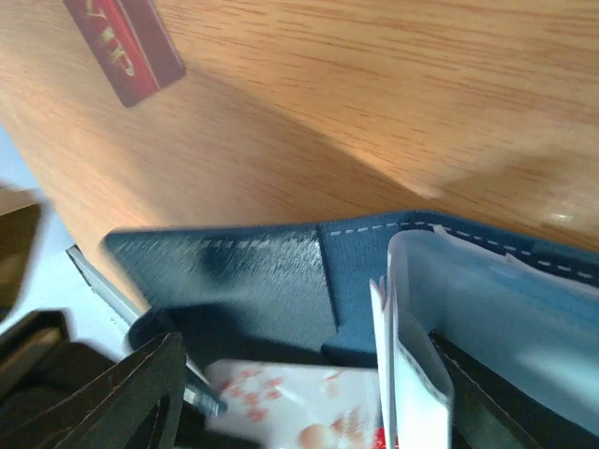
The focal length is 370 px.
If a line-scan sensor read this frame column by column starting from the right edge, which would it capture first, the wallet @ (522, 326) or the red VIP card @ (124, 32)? the wallet
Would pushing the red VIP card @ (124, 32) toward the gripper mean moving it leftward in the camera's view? no
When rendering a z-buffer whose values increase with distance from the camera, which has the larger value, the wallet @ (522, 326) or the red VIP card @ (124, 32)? the red VIP card
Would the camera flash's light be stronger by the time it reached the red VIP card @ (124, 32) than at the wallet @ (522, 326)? no
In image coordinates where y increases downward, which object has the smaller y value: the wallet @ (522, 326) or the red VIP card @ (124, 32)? the red VIP card
